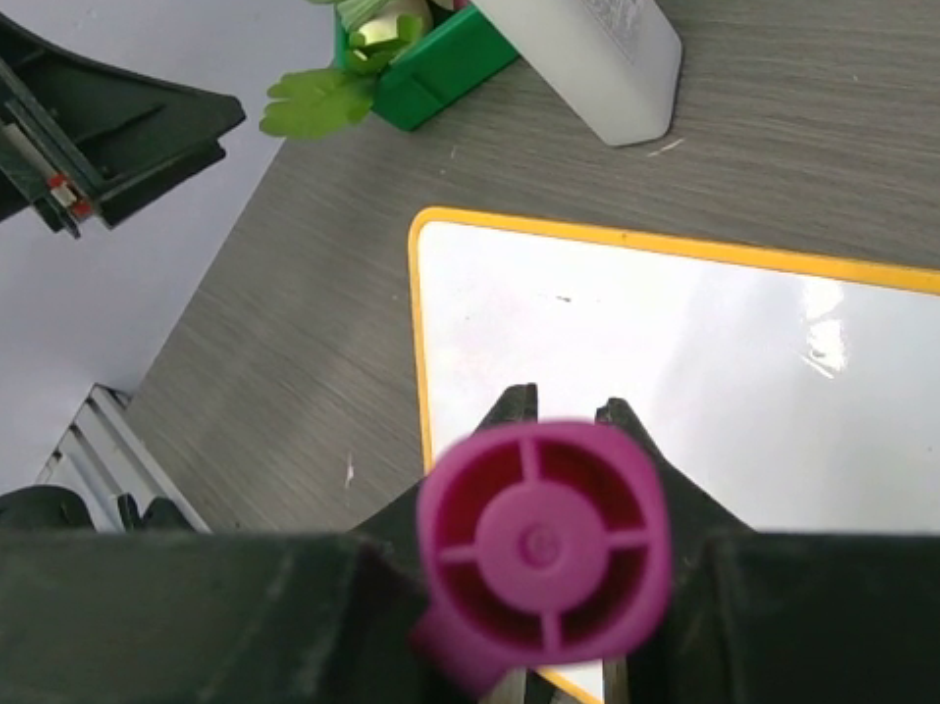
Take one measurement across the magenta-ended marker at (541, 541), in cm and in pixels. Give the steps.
Physical span ≈ 1.6 cm
Edge pixels: (541, 424), (541, 665)
Span in the image = 665 - 424 = 241 px
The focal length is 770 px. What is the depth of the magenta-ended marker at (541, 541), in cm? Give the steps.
Depth = focal length × physical span / span in the image = 770 × 1.6 / 241 = 5.1 cm
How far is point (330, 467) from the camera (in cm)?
51.7
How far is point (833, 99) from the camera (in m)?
0.409
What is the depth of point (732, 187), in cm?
42.3
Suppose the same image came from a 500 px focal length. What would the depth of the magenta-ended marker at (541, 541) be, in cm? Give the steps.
Depth = focal length × physical span / span in the image = 500 × 1.6 / 241 = 3.3 cm
